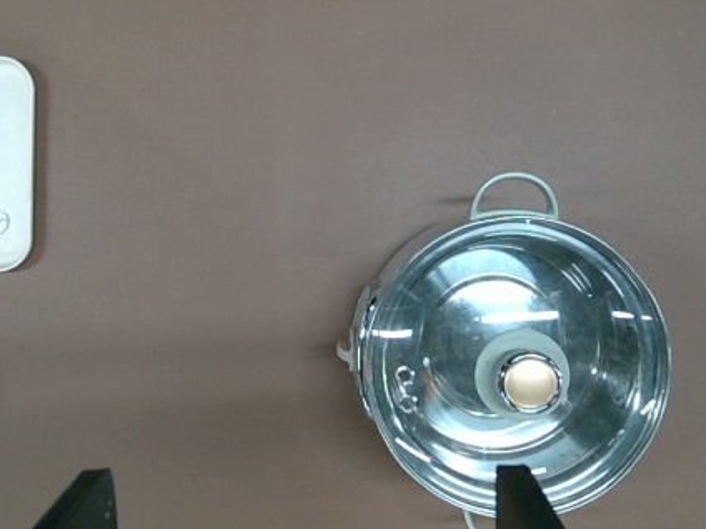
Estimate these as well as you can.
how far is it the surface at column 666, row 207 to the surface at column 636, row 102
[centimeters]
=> 10.8 centimeters
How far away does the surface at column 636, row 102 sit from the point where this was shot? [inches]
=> 24.8 inches
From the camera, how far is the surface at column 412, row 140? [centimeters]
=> 64.0 centimeters
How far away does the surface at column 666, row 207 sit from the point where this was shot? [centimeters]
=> 63.2 centimeters
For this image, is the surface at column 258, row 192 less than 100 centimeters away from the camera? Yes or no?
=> yes
